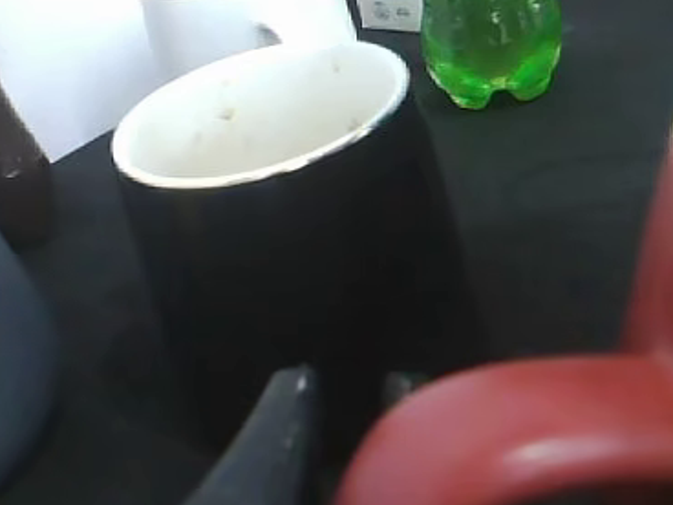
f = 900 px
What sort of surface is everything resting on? A dark, nearly black surface
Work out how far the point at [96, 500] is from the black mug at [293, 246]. The 3D distance between the point at [96, 500] and the black mug at [293, 246] comes to 9.2 centimetres.
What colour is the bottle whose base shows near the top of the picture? Bright green
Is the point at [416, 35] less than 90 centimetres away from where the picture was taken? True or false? true
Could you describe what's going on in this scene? A gripper is close to a dark mug with a pale interior, which stands on a dark surface. Part of a glossy red object with a curved, handle-like shape fills the lower right corner. The bottom of a green bottle and some white items are visible towards the back.
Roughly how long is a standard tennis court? A standard tennis court is about 23.8 metres (78 feet) long.
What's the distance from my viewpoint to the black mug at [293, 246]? The black mug at [293, 246] appears at a camera distance of 20.2 centimetres.
